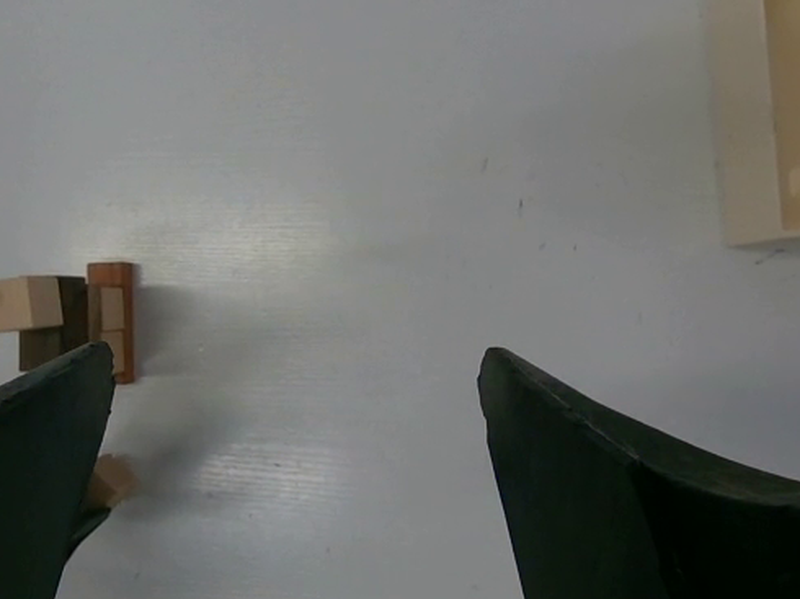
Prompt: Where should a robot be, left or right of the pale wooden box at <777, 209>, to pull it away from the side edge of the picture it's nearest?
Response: left

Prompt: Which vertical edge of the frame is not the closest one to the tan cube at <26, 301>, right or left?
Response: right

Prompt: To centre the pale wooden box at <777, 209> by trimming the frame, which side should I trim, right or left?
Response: left

